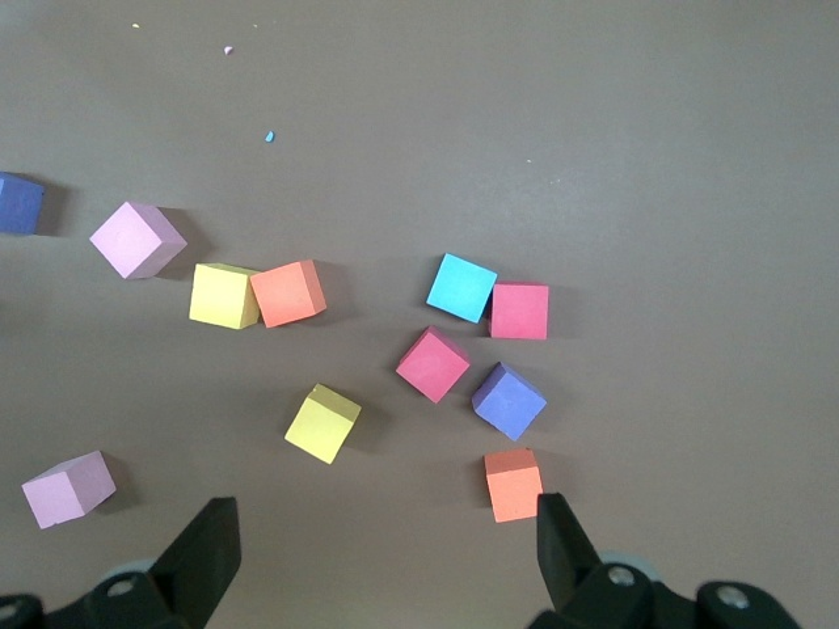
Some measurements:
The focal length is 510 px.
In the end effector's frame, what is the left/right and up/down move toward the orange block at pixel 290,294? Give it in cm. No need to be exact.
To line the gripper up with the orange block at pixel 290,294 in its own frame, it should move 13 cm left and 4 cm up.
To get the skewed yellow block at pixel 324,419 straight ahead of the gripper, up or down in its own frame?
For pointing at the skewed yellow block at pixel 324,419, the required vertical shift in the gripper frame is down.
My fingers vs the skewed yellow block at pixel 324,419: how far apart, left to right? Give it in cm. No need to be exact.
Roughly 10 cm left for the skewed yellow block at pixel 324,419.
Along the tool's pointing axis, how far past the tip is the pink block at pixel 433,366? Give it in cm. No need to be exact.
Close to 39 cm.
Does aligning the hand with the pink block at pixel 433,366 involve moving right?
Yes
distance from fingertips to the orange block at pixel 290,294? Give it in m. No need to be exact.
Approximately 0.43 m.
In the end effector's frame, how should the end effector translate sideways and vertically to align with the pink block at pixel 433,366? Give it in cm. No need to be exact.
The sideways and vertical offset from the gripper's axis to the pink block at pixel 433,366 is 3 cm right and 4 cm down.
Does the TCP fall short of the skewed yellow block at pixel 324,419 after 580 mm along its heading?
No
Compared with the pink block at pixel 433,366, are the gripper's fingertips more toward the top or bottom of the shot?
The gripper's fingertips are closer to the bottom edge than the pink block at pixel 433,366.
